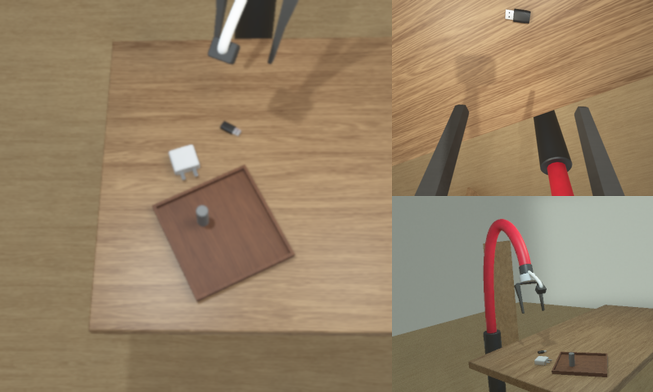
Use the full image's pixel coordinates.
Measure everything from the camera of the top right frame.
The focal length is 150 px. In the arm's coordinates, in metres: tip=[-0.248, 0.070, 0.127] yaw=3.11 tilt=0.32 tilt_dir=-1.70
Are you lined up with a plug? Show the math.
Plug: at (518, 15)
Where the gripper would land: (519, 50)
Gap right in the image ≈ -0.002 m
Gap up in the image ≈ 0.052 m
Image right, in the arm's axes = (cos(yaw), sin(yaw)) = (cos(3.11), sin(3.11)) = (-1.000, 0.032)
Image up, in the arm's axes = (-sin(yaw), cos(yaw)) = (-0.032, -1.000)
Move = gap right × image right + gap up × image up = -0.002 × (-1.000, 0.032) + 0.052 × (-0.032, -1.000) = (0.000, -0.052) m
Goal = tip + move = (-0.248, 0.070) + (0.000, -0.052) = (-0.248, 0.018) m
Length of the move = √(0.000² + (-0.052)²) = 0.052 m
Lined up (within 0.02 m)? 0.052 ≥ 0.02, so no
